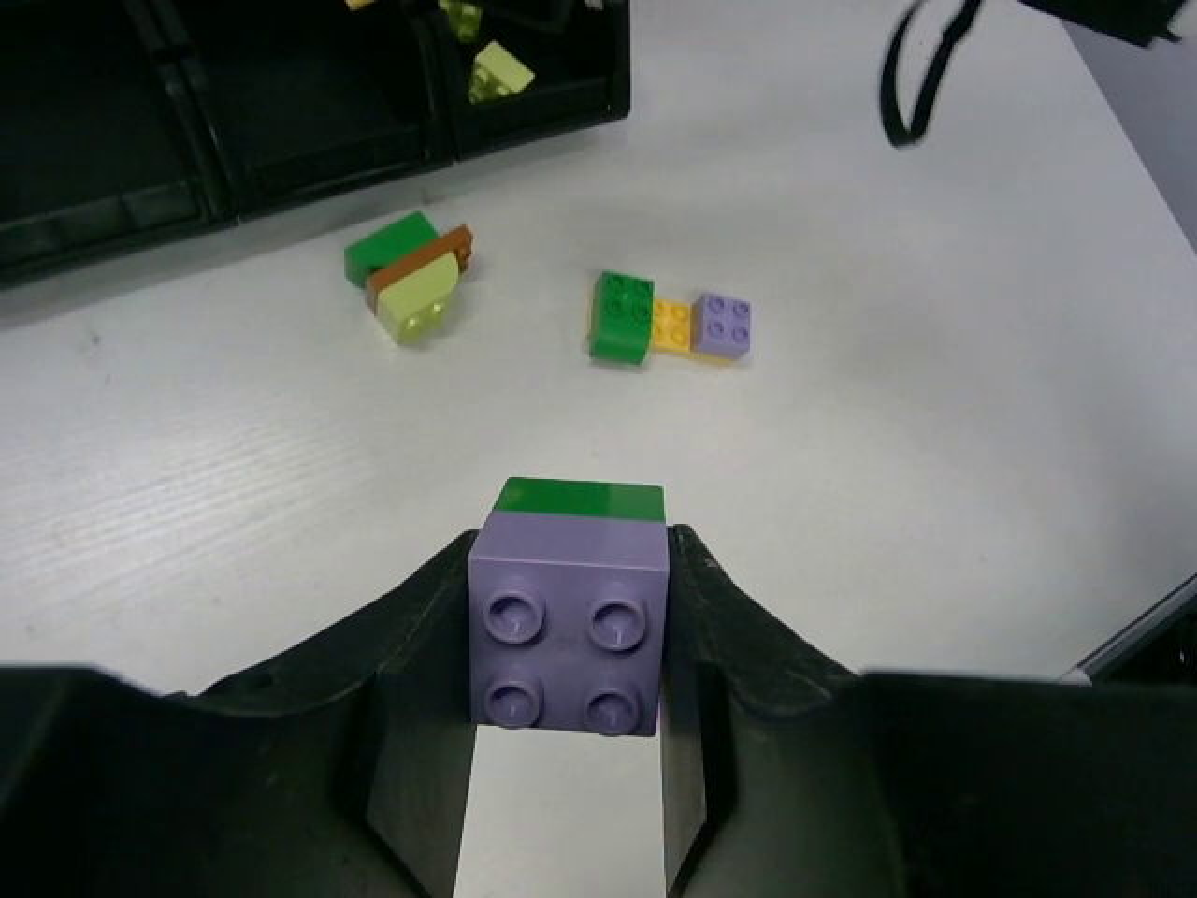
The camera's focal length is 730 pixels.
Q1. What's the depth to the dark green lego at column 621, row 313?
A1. 0.414m

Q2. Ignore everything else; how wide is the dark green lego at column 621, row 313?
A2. 0.034m

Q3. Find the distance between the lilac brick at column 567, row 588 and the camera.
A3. 0.113m

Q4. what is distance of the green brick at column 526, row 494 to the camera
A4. 0.139m

